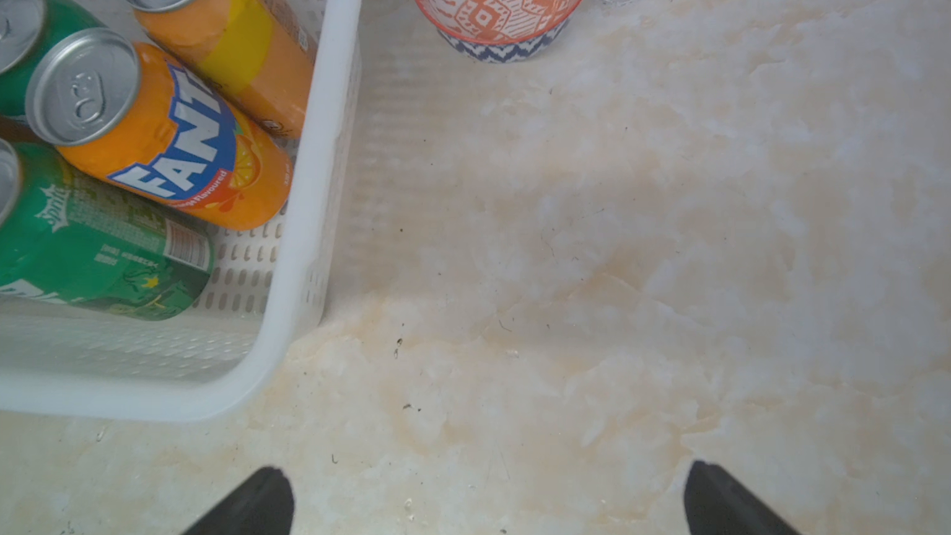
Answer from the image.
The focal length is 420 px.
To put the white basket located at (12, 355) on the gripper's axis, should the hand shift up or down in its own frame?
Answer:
In the gripper frame, pointing straight at the white basket located at (12, 355) requires the gripper to move down.
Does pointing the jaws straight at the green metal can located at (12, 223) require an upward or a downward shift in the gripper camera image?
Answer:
Looks like up.
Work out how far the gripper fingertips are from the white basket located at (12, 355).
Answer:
About 23.2 centimetres from the white basket located at (12, 355).
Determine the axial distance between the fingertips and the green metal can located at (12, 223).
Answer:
Still 8.8 centimetres.
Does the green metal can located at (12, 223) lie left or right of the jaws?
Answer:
Left, that's it.
